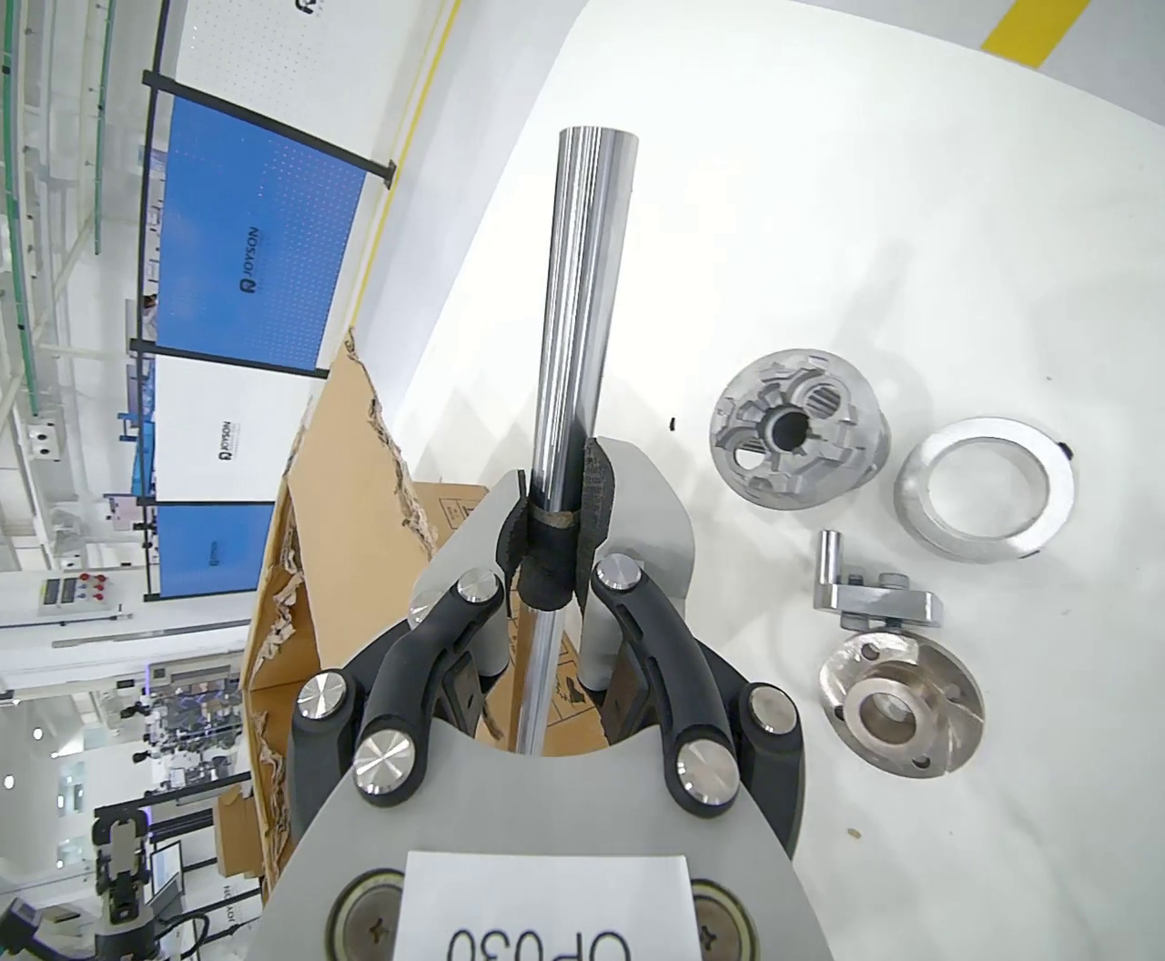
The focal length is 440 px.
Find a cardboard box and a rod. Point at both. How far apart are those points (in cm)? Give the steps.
Cardboard box: pixel (237, 819), depth ≈ 113.5 cm
Rod: pixel (596, 158), depth ≈ 9.0 cm
Offset across the image ≈ 138.7 cm
Depth offset = 113.5 − 9.0 = 104.5 cm
Total distance = √(offset across the image² + depth offset²) = √(138.7² + 104.5²) = 173.7 cm
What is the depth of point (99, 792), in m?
3.374
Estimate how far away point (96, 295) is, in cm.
271.6
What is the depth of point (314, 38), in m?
1.865
